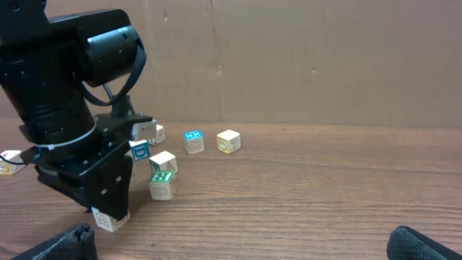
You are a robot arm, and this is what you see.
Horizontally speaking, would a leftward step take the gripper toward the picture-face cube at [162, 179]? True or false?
True.
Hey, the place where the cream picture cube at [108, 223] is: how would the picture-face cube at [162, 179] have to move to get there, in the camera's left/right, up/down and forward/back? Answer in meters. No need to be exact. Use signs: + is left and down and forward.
0.05, 0.05, -0.05
